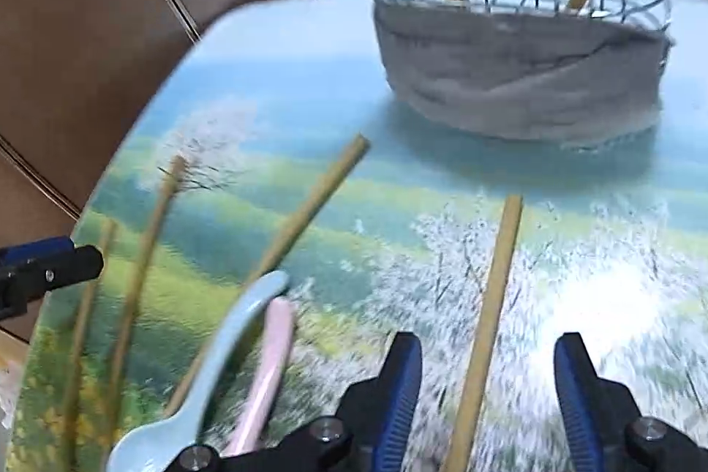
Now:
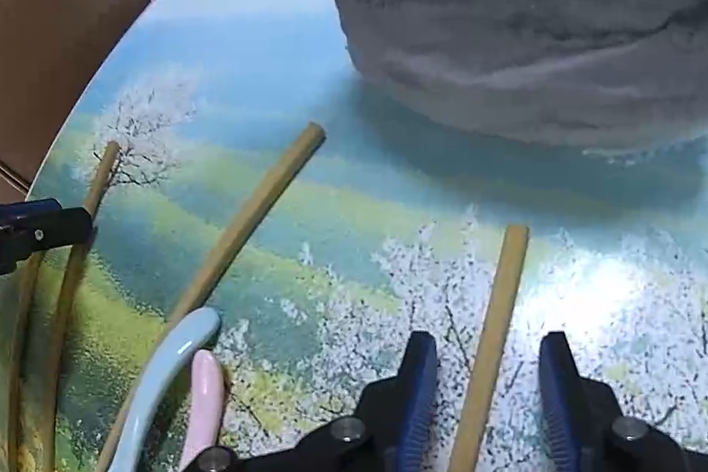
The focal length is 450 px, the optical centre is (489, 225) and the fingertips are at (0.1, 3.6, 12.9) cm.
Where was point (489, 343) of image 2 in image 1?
[496, 277]
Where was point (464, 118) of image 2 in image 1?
[474, 124]
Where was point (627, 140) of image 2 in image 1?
[587, 132]
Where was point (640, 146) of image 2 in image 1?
[600, 137]
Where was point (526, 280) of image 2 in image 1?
[522, 233]
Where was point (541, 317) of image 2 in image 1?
[533, 256]
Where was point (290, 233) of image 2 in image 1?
[346, 214]
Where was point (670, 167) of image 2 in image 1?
[625, 152]
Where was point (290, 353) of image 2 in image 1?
[348, 297]
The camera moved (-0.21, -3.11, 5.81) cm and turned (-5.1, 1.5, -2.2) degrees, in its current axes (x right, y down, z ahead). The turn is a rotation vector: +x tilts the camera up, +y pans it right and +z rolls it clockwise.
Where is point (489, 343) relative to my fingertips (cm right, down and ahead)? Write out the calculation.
Match in image 1: (496, 277)
Lens distortion: small
Without the rotation = (496, 277) rotated by (5.1, -1.5, 2.2) degrees = (483, 237)
Disparity in y = 237 - 343 = -106 px
Pixels from centre = 237 - 225 = 12 px
Depth = (focal length * move down - pixels from centre * move ahead) / disparity = (450 * (-3.11) - 12 * 5.81) / (-106) = (-1399.5 - 69.72) / (-106) = -1469.22 / (-106) = 13.9 cm
Right of the camera = (x - centre x) * depth / focal length = (489 - 489) * 13.9 / 450 = 0.0 cm
Down from the camera = (y - centre y) * depth / focal length = (343 - 225) * 13.9 / 450 = 3.6 cm
From the fingertips = (right, down, depth) - fingertips = (0.0, 3.6, 13.9) - (0.1, 3.6, 12.9) = (-0.1, 0.0, 1.0) cm
Would closing now pinch that exact spot? maybe
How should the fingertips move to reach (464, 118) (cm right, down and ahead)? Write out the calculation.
Match in image 1: (474, 124)
Lens distortion: small
Without the rotation = (474, 124) rotated by (5.1, -1.5, 2.2) degrees = (466, 80)
Disparity in y = 80 - 118 = -38 px
Pixels from centre = 80 - 225 = -145 px
Depth = (focal length * move down - pixels from centre * move ahead) / disparity = (450 * (-3.11) - (-145) * 5.81) / (-38) = (-1399.5 - (-842.45)) / (-38) = -557.05 / (-38) = 14.7 cm
Right of the camera = (x - centre x) * depth / focal length = (464 - 489) * 14.7 / 450 = -0.8 cm
Down from the camera = (y - centre y) * depth / focal length = (118 - 225) * 14.7 / 450 = -3.5 cm
From the fingertips = (right, down, depth) - fingertips = (-0.8, -3.5, 14.7) - (0.1, 3.6, 12.9) = (-0.9, -7.1, 1.8) cm
Would closing now pinch that exact spot? no
